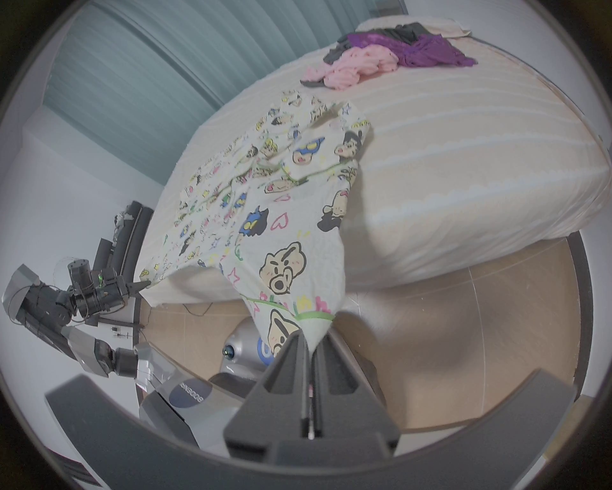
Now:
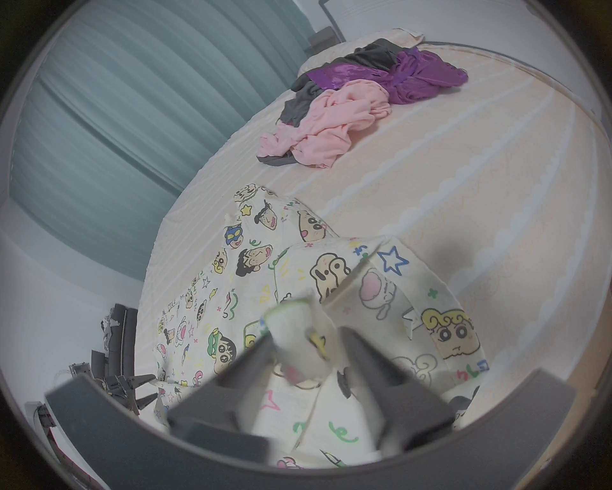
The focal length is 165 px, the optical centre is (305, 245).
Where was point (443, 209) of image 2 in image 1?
[387, 108]
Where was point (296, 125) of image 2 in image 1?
[331, 64]
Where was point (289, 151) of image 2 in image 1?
[322, 79]
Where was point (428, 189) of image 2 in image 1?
[385, 101]
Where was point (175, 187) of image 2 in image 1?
[216, 101]
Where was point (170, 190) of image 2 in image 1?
[211, 102]
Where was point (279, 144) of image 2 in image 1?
[317, 73]
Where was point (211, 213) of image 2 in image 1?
[255, 113]
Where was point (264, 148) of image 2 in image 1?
[307, 75]
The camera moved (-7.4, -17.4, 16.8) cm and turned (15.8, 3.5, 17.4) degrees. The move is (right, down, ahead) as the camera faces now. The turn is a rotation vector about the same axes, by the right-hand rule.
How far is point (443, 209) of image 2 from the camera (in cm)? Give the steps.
Match in image 1: (387, 108)
Lens distortion: too large to triangulate
Estimated depth ≈ 13.2 cm
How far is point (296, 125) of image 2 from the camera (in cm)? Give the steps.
Match in image 1: (331, 64)
Lens distortion: too large to triangulate
Estimated depth ≈ 28.0 cm
